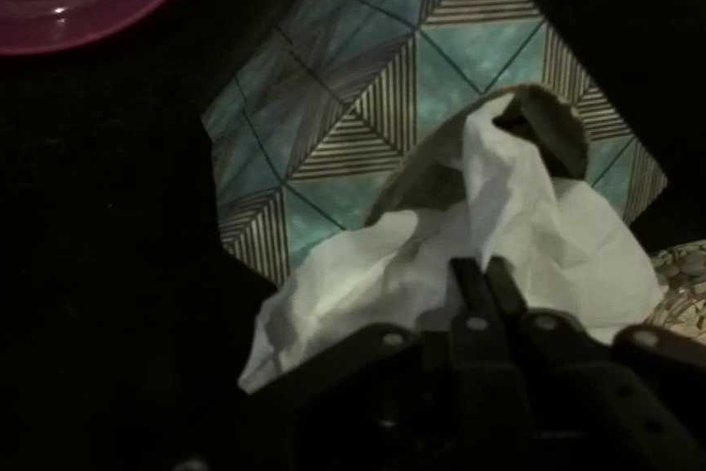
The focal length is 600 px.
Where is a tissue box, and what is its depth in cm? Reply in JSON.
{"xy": [415, 29], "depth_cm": 15.9}
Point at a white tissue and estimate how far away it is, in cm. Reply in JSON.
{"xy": [535, 220], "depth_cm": 17.2}
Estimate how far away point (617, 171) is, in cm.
20.3
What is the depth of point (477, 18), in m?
0.163
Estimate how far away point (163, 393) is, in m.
0.335
